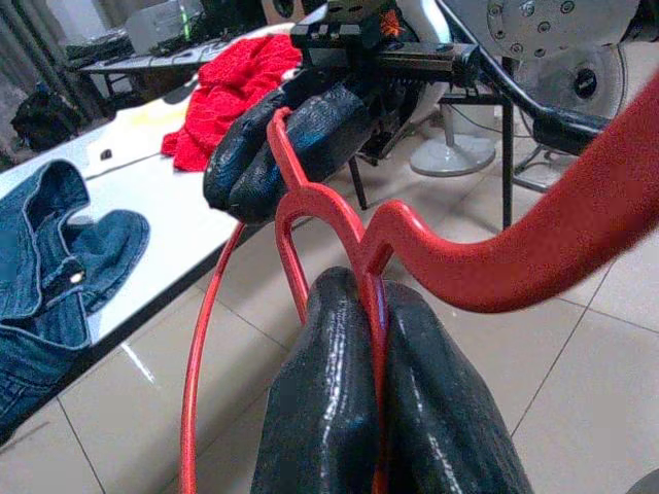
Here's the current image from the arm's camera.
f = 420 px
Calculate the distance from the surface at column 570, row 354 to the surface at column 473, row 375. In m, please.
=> 1.074 m
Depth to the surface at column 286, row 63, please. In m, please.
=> 0.740 m
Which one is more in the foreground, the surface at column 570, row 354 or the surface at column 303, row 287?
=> The surface at column 303, row 287
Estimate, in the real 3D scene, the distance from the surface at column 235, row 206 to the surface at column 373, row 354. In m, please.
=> 0.091 m
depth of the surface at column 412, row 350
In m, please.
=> 0.065 m
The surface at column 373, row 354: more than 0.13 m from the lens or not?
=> No
